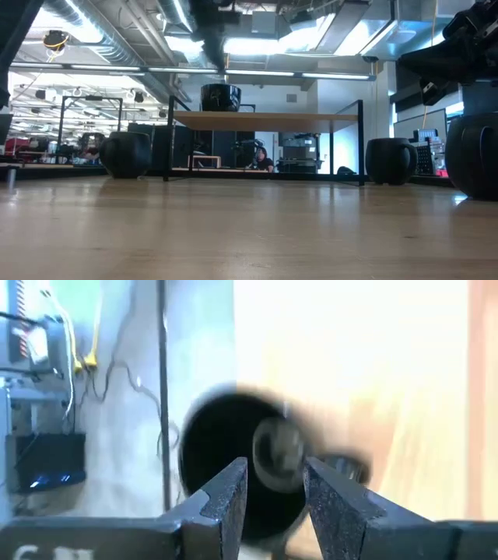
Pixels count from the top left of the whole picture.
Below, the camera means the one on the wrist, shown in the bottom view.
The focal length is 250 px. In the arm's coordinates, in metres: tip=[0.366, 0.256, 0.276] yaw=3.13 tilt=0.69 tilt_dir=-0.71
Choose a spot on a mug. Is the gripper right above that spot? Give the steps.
Mug: at (222, 458)
Spot straight below the gripper: (343, 453)
Offset right in the picture ≈ -0.092 m
Offset up in the picture ≈ -0.005 m
Picture right, in the arm's axes = (cos(yaw), sin(yaw)) = (cos(3.13), sin(3.13)) = (-1.000, 0.012)
Picture up, in the arm's axes = (-sin(yaw), cos(yaw)) = (-0.012, -1.000)
Move = offset right · picture right + offset up · picture up = -0.092 · (-1.000, 0.012) + (-0.005) · (-0.012, -1.000) = (0.092, 0.004) m
Target = tip + move = (0.366, 0.256) + (0.092, 0.004) = (0.458, 0.260) m
Length of the move = √(0.092² + 0.004²) = 0.092 m
Lined up (within 0.02 m)? 0.092 ≥ 0.02, so no
